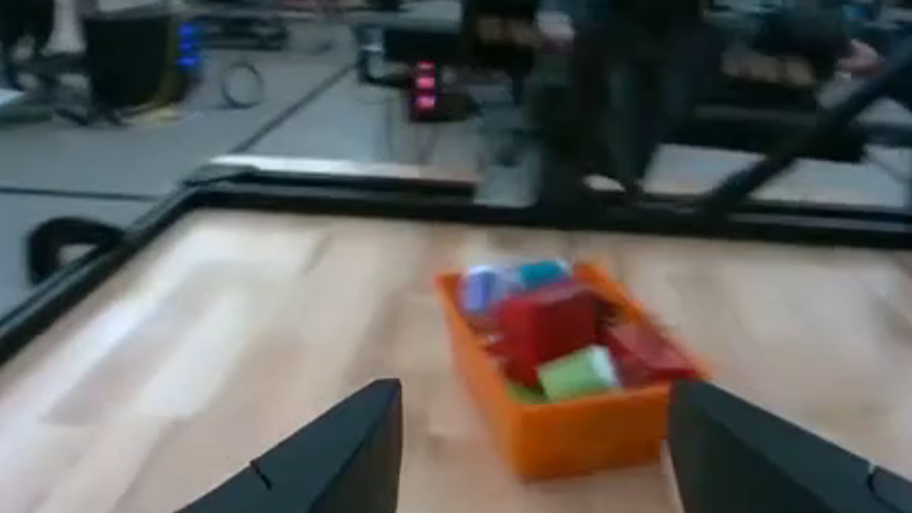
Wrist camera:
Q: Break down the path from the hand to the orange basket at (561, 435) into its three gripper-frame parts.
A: right: 0.032 m / down: 0.139 m / forward: 0.210 m
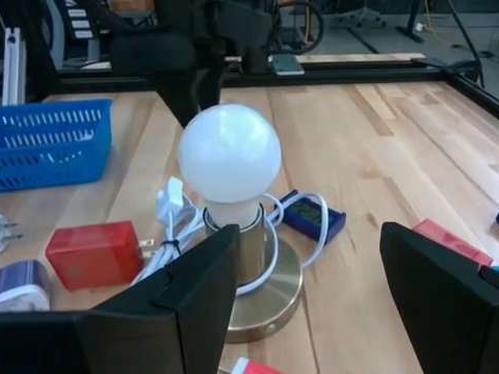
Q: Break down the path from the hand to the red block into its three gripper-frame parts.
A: left: 0.152 m / down: 0.078 m / forward: 0.119 m
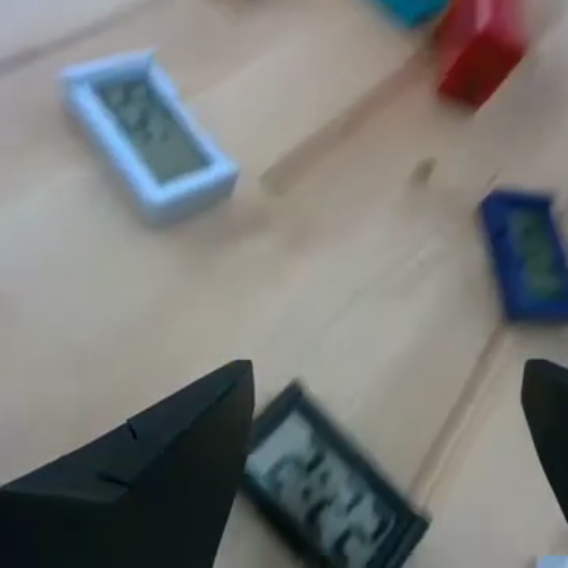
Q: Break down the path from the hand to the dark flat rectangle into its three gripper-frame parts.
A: left: 0.015 m / down: 0.055 m / forward: 0.029 m
